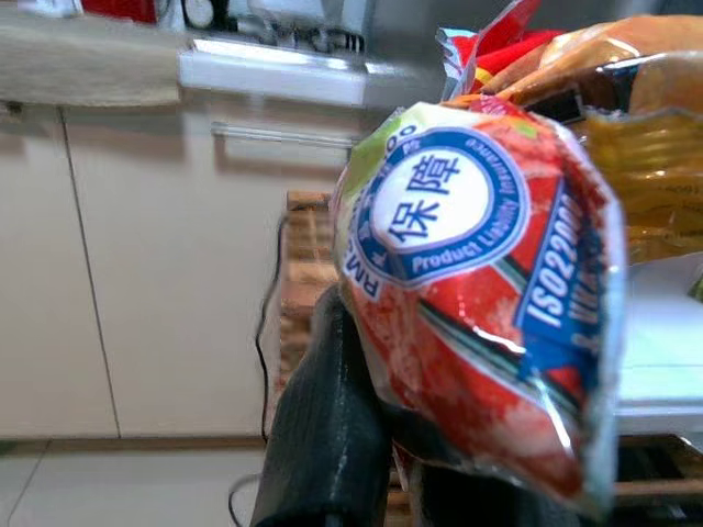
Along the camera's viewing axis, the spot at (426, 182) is 62 mm out.
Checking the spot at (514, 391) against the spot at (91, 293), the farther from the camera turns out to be the spot at (91, 293).
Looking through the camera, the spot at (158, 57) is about 518 mm away.
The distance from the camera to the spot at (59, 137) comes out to 570 mm.
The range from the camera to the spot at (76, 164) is 587 mm.
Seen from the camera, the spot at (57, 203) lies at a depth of 611 mm.
